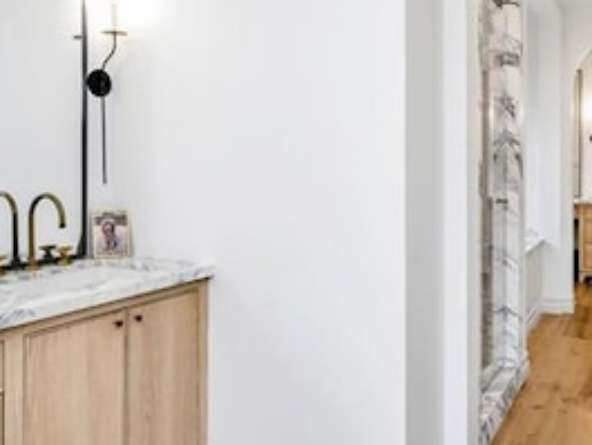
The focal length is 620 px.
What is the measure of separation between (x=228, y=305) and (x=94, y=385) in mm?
565

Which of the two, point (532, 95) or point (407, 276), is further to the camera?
point (532, 95)

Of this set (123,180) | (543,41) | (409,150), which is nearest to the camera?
(409,150)

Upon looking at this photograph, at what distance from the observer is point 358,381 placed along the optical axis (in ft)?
6.97

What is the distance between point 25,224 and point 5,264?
178mm

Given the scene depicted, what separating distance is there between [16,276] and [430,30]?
1.71m

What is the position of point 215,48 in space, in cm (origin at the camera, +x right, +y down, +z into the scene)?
(-30, -68, 236)

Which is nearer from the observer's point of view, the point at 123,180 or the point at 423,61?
the point at 423,61

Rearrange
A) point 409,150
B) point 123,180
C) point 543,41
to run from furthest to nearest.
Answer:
point 543,41 → point 123,180 → point 409,150

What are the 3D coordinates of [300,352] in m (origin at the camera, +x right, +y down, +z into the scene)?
(0.02, 0.44, 2.25)

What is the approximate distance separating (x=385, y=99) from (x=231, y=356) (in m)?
1.13

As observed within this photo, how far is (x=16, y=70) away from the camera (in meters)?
2.41

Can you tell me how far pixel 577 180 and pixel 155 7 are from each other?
5.87m

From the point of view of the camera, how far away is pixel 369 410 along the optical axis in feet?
6.91

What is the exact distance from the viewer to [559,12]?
17.4ft

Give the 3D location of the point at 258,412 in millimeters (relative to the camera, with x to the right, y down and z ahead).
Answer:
(-131, 677, 2361)

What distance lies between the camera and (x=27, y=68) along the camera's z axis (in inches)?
96.2

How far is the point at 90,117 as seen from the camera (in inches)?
106

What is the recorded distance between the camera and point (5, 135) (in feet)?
7.86

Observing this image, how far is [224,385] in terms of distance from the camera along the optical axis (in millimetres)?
2444

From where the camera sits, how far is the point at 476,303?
8.09ft

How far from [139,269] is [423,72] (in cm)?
128
